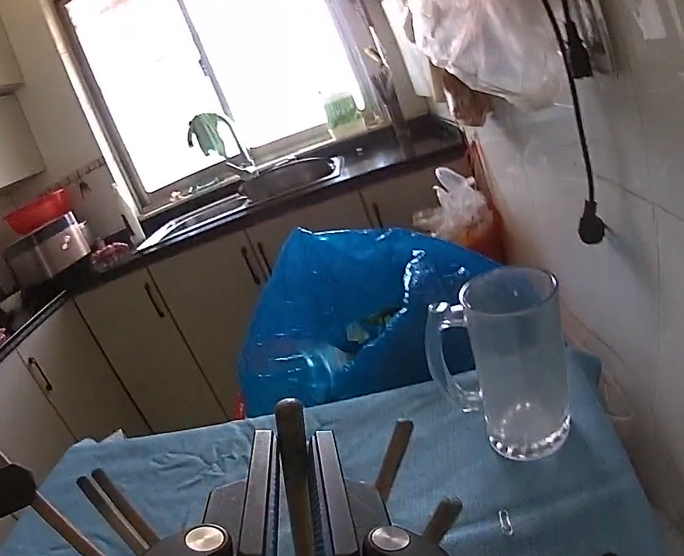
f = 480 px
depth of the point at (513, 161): 35.2 in
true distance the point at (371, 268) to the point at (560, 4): 19.8 in
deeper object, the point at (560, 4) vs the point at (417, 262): The point at (417, 262)
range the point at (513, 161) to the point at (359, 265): 15.7 in
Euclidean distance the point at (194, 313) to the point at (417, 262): 42.4 in
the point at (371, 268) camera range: 30.8 in
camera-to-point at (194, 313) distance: 61.5 in
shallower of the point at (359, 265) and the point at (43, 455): The point at (359, 265)
